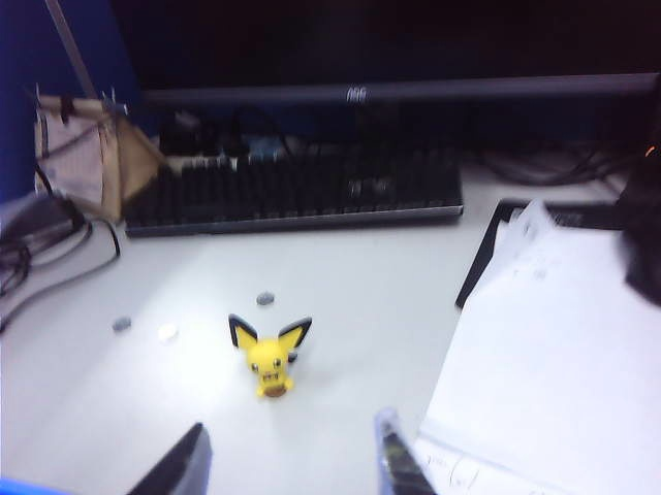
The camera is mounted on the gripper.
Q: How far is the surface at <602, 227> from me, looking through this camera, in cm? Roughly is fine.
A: 51 cm
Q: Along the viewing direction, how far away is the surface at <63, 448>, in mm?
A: 376 mm
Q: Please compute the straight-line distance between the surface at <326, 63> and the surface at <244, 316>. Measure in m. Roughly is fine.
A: 0.30 m
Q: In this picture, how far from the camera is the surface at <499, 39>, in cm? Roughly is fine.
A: 48 cm
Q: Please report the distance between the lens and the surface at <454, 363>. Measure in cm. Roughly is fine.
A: 39 cm
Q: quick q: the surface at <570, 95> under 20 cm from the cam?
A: No
